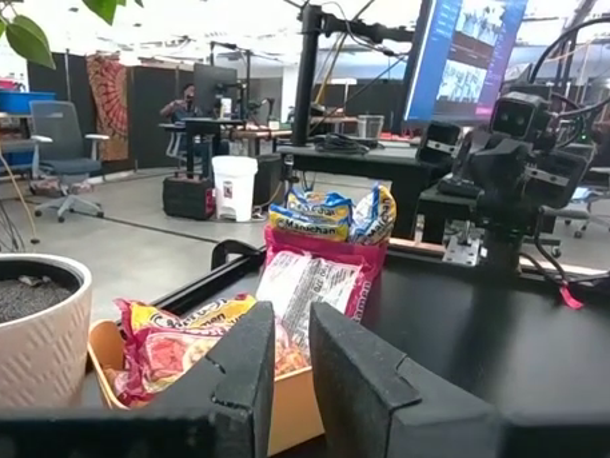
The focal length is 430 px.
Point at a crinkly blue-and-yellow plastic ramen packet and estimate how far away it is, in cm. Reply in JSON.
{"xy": [313, 226], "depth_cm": 65.2}
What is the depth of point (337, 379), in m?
0.082
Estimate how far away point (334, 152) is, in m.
1.205
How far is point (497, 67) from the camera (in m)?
1.299
